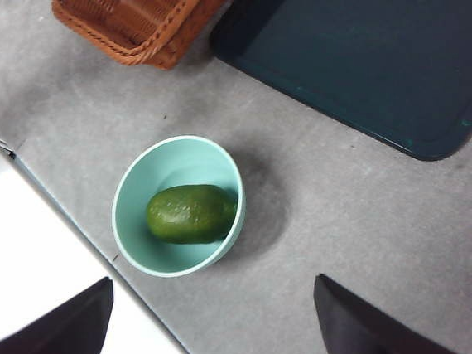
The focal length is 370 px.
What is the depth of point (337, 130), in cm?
33.1
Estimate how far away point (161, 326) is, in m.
0.34
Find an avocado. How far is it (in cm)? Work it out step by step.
Pixel: (190, 215)
Edge pixels: (190, 184), (193, 243)
Size in the image = √((193 - 190)² + (243 - 184)²) = 59 px
Actual size ≈ 5.0 cm
Distance from the camera = focal length × actual size / size in the image = 370 × 5.0 / 59 = 31.4 cm
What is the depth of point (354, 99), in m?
0.33
